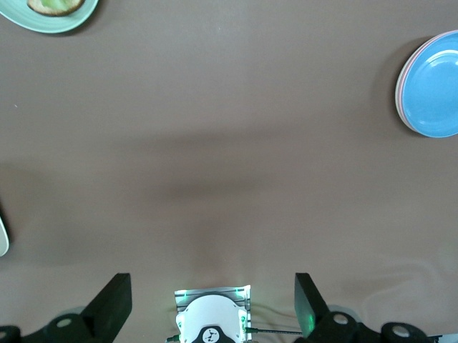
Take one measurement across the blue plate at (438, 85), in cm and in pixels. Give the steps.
Actual size ≈ 18.6 cm
Opposite edges: (426, 42), (426, 136)
Apparent size = 136 − 42 = 94 px
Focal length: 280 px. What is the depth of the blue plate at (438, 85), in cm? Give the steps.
Depth = focal length × actual size ÷ apparent size = 280 × 18.6 ÷ 94 = 55.4 cm
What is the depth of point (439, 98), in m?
0.570
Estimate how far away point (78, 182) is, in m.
0.580
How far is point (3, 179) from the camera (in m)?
0.564
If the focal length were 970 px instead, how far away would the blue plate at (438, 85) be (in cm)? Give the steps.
Depth = focal length × actual size ÷ apparent size = 970 × 18.6 ÷ 94 = 191.9 cm
